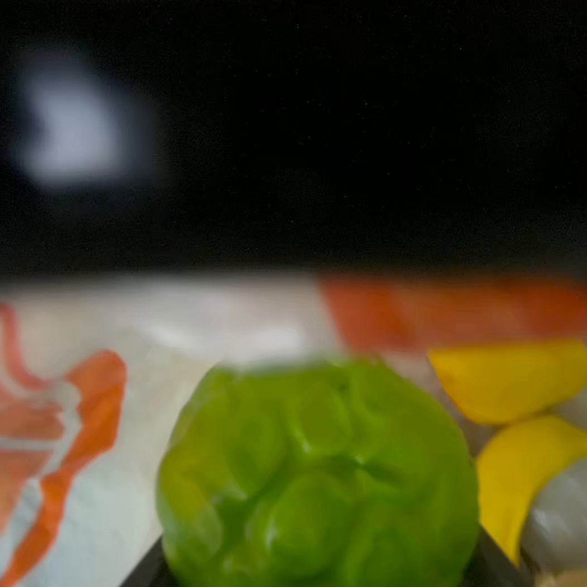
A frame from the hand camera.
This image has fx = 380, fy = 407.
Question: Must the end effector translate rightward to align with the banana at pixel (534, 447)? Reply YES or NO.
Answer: YES

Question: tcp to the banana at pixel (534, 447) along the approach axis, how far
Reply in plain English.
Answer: Ignoring sideways offset, the banana at pixel (534, 447) is ahead of the fingertips along the approach axis by 6.0 cm.

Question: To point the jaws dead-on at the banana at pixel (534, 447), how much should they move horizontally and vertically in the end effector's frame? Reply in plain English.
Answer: The sideways and vertical offset from the gripper's axis to the banana at pixel (534, 447) is 9.7 cm to the right and 4.3 cm down.

